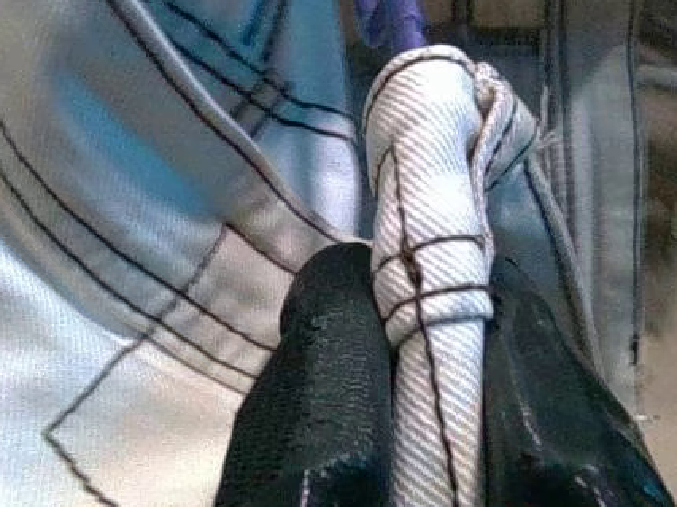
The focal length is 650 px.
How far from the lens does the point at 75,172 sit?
0.10 m

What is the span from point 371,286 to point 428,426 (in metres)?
0.02

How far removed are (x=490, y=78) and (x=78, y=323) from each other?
0.07 metres

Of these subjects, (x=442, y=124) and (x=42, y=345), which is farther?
(x=42, y=345)

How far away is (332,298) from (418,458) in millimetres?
20

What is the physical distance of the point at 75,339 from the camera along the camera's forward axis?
9.6 cm

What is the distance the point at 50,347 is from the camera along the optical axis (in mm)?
100

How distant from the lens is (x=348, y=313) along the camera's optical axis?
0.07m

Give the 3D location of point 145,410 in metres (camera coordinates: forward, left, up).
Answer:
(0.095, 0.027, -0.022)

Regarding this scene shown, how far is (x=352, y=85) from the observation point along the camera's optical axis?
0.11 m

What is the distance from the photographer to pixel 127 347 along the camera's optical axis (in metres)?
0.10

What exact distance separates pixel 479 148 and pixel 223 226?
0.04 metres

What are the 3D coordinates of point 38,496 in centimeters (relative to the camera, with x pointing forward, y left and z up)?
(9.2, 4.1, -3.3)

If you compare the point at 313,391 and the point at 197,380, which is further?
the point at 197,380

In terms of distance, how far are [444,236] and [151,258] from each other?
1.90 inches

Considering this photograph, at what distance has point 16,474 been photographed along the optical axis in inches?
3.68

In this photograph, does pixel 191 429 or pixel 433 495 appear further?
pixel 191 429

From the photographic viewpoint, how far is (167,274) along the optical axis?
100 millimetres

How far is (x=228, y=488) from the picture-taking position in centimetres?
6.2

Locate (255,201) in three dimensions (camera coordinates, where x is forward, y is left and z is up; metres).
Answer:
(0.105, 0.013, 0.009)
